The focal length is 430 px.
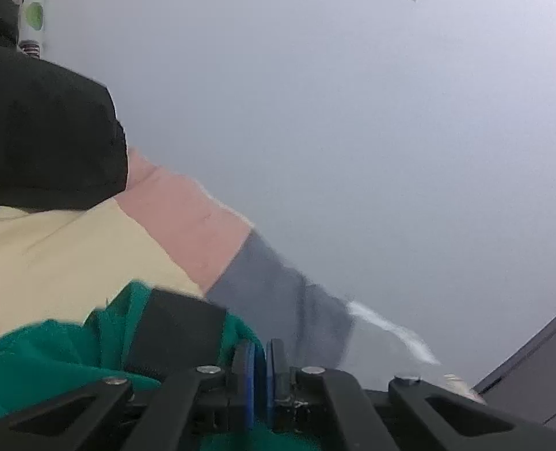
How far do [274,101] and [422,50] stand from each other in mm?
505

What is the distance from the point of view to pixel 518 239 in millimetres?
1400

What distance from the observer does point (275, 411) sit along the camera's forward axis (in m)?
0.097

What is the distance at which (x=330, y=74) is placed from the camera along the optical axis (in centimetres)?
127.9

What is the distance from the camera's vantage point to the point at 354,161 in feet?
4.531

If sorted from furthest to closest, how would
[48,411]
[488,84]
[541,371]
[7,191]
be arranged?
[541,371] → [488,84] → [7,191] → [48,411]

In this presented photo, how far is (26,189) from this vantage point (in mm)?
333

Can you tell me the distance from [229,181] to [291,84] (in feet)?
1.309

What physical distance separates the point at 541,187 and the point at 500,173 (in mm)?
180

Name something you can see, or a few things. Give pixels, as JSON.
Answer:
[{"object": "green garment", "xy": [31, 354]}]

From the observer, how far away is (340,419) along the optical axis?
7.6cm

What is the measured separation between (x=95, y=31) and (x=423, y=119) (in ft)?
3.805

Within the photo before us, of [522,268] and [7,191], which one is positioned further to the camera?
[522,268]

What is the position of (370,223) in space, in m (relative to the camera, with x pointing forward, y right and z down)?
(1.463, 0.322, -0.009)

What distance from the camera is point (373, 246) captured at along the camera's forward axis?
149.7 centimetres

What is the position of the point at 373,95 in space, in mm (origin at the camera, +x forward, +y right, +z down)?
(1285, 303, -412)

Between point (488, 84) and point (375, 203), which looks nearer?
point (488, 84)

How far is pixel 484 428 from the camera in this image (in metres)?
0.073
